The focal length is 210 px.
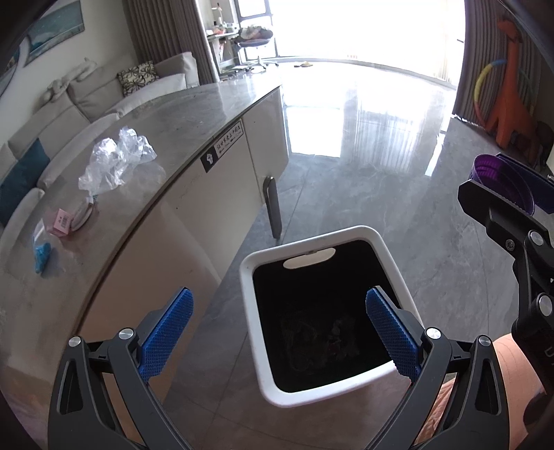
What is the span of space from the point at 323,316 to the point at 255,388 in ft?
0.799

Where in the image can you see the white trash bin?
(388, 260)

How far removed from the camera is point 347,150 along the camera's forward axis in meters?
0.905

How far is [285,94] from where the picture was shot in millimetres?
1540

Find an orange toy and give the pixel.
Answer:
(512,104)

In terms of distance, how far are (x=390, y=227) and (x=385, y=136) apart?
2.131 ft

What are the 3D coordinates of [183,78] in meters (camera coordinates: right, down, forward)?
(-0.835, -1.365, 1.391)

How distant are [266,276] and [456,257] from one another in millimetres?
626

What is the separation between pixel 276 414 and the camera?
0.357 metres

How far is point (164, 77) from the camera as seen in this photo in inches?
50.76

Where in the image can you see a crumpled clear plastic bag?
[114, 163]

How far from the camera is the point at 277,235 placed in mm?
636

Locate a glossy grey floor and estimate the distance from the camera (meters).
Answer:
(364, 173), 0.788 meters

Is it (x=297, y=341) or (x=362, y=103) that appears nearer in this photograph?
(x=297, y=341)

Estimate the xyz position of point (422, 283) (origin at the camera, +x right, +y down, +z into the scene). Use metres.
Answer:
(0.410, 0.146, 0.486)

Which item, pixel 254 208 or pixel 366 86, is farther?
pixel 366 86

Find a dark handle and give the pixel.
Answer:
(272, 208)

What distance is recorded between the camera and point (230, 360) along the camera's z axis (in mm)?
450

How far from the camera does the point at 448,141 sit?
90.9 cm

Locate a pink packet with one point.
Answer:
[61, 222]

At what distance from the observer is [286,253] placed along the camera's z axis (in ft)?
0.952

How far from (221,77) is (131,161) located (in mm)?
3110

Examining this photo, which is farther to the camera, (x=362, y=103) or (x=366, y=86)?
(x=366, y=86)
